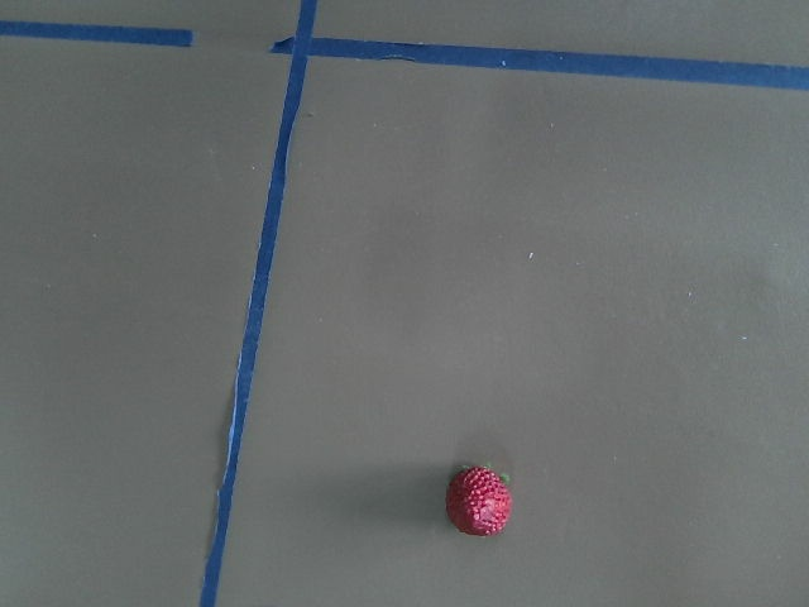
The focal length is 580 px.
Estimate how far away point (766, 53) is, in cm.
25.9
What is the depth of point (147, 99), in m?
0.35
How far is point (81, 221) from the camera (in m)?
0.36
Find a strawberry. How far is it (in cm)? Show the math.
Pixel: (478, 498)
Opposite edges: (479, 467), (479, 535)
Size in pixels = 535 - 467 = 68 px
True size ≈ 3.0 cm
Distance = focal length * true size / size in pixels = 580 * 3.0 / 68 = 25.6 cm
